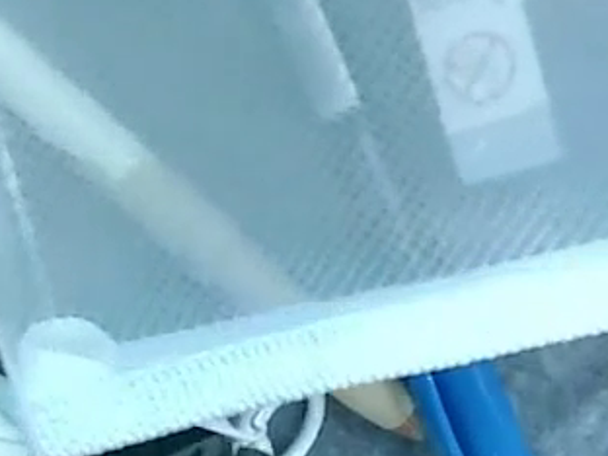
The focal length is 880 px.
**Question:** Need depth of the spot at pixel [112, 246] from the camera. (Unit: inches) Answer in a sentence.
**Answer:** The distance between the lens and the spot at pixel [112, 246] is 6.1 in.

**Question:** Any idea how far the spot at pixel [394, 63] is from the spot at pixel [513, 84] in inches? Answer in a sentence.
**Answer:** The Euclidean distance from the spot at pixel [394, 63] to the spot at pixel [513, 84] measures 0.8 in.

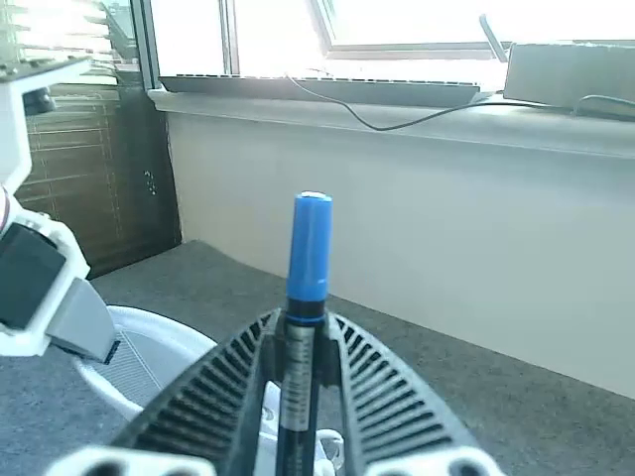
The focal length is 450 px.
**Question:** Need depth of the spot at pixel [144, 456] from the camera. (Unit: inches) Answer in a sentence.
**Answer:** The distance between the lens and the spot at pixel [144, 456] is 2.9 in.

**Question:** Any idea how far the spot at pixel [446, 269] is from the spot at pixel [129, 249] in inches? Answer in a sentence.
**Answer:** The Euclidean distance from the spot at pixel [446, 269] to the spot at pixel [129, 249] measures 21.8 in.

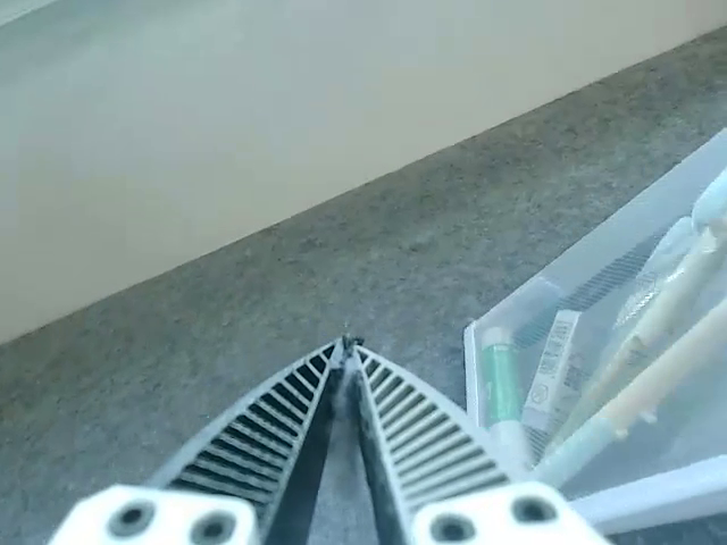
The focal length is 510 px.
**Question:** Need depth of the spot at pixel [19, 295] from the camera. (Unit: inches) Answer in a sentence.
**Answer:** The distance between the lens and the spot at pixel [19, 295] is 19.9 in.

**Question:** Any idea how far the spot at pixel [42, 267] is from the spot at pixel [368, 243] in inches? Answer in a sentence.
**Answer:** The Euclidean distance from the spot at pixel [42, 267] to the spot at pixel [368, 243] measures 12.4 in.

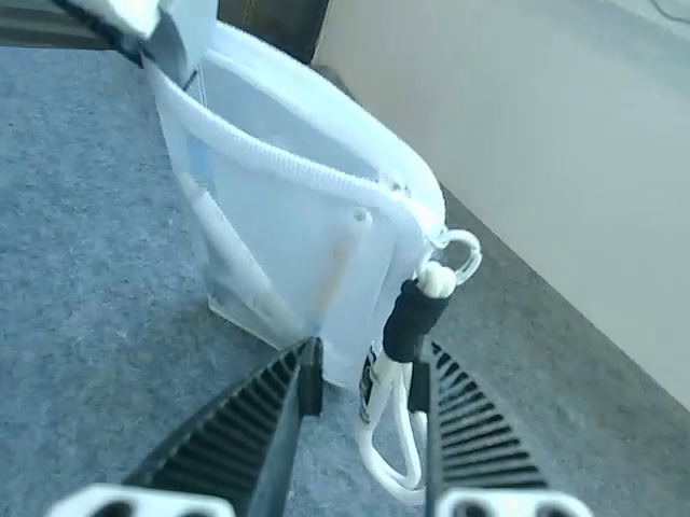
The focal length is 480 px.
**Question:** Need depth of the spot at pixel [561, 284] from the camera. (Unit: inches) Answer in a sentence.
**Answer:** The distance between the lens and the spot at pixel [561, 284] is 19.7 in.

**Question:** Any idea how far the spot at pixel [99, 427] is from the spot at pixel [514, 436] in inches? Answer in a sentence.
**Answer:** The Euclidean distance from the spot at pixel [99, 427] to the spot at pixel [514, 436] measures 9.4 in.

